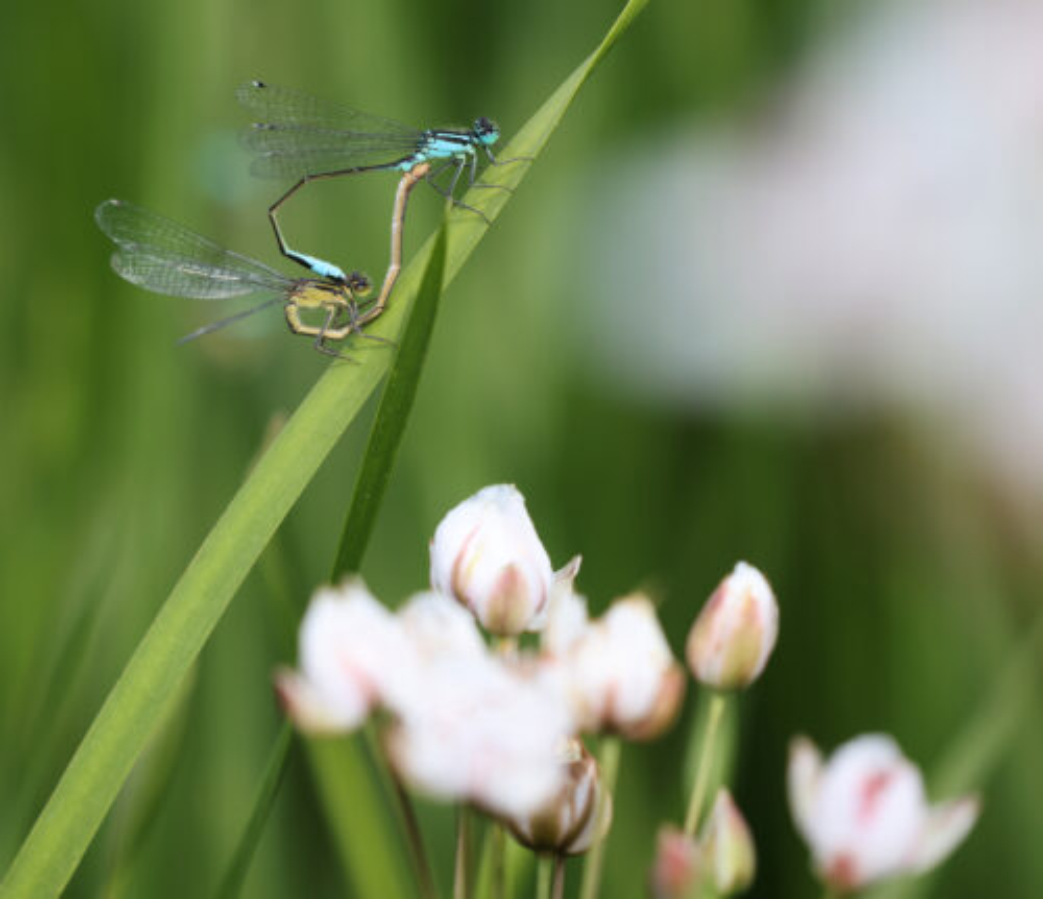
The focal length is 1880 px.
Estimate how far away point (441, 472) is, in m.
0.215
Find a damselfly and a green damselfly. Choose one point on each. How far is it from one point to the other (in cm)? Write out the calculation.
Damselfly: pixel (353, 147), depth ~ 18.9 cm
Green damselfly: pixel (226, 276), depth ~ 17.0 cm
Offset across the image ~ 1.8 cm
Depth offset = 18.9 - 17.0 = 1.9 cm
Straight-line distance = sqrt(offset across the image**2 + depth offset**2) = sqrt(1.8**2 + 1.9**2) = 2.6 cm
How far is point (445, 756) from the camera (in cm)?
10.2
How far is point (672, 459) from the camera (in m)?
0.249
